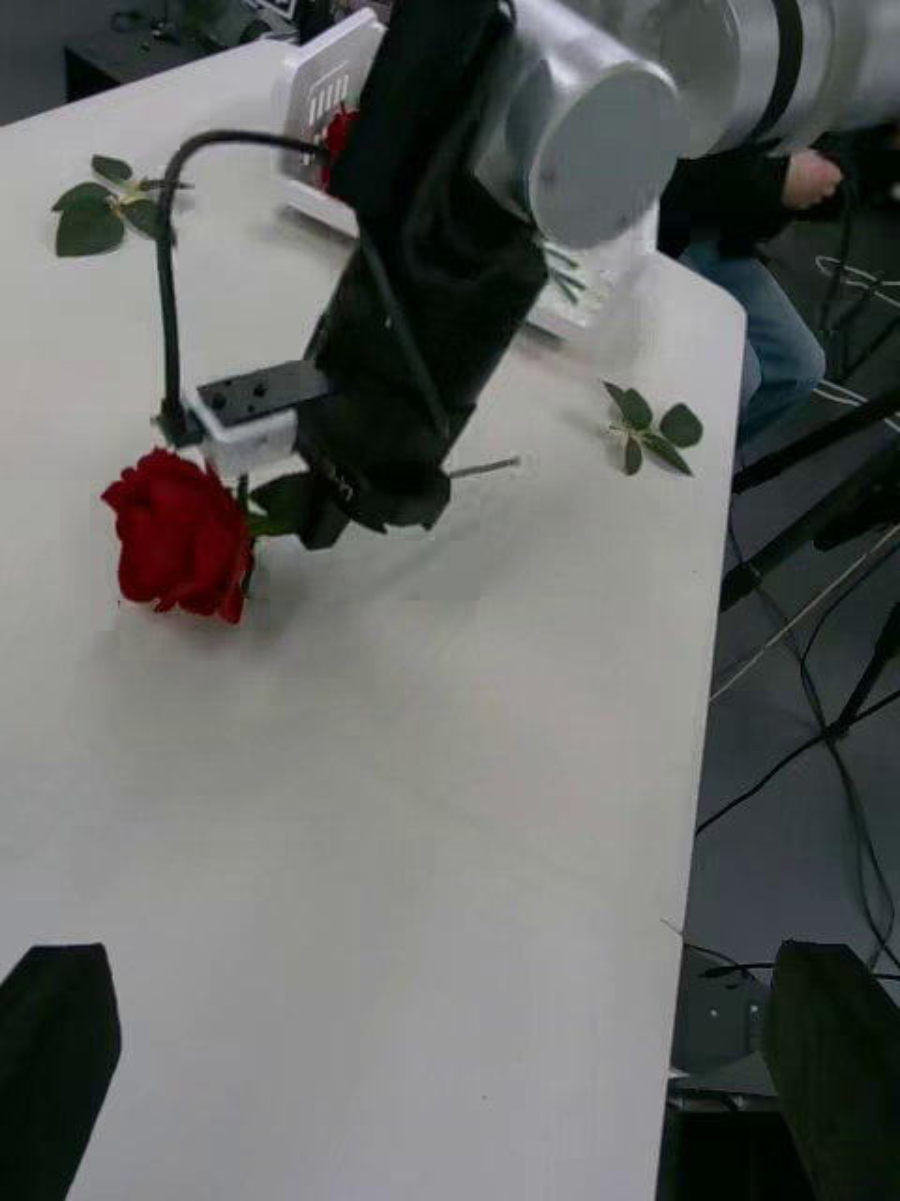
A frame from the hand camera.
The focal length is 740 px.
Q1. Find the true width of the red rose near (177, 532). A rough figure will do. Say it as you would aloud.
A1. six centimetres

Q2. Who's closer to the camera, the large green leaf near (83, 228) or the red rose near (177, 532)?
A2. the red rose

